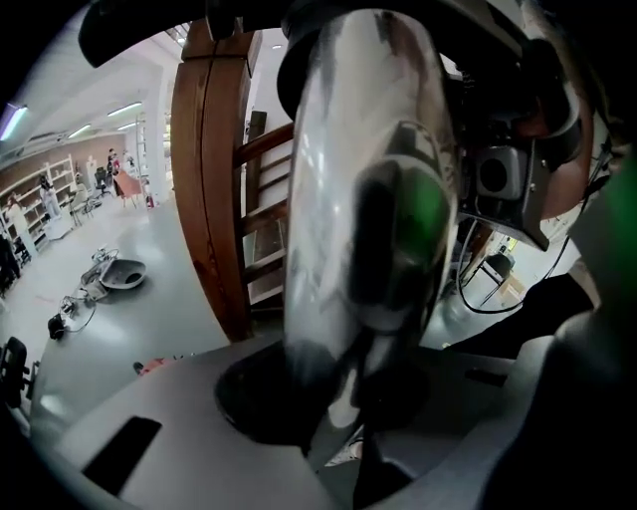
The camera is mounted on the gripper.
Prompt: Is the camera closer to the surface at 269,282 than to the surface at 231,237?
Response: no

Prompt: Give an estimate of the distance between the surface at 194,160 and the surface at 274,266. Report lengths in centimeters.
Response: 43.8cm

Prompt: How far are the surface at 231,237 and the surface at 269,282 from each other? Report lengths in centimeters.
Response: 58.7cm

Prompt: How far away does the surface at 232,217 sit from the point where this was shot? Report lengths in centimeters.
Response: 36.8cm

